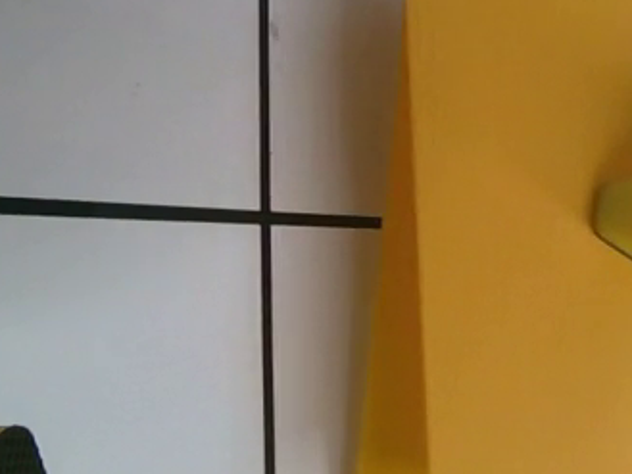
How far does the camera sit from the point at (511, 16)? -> Close to 7.9 inches.
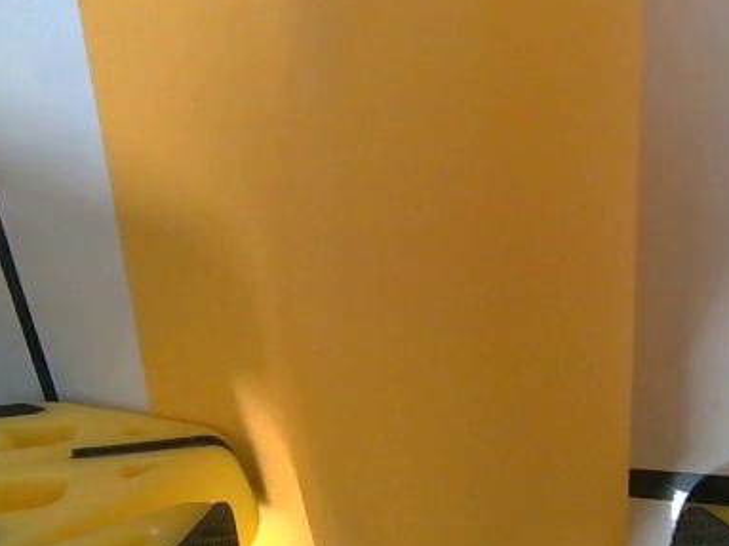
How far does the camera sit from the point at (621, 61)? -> Close to 2.9 inches.
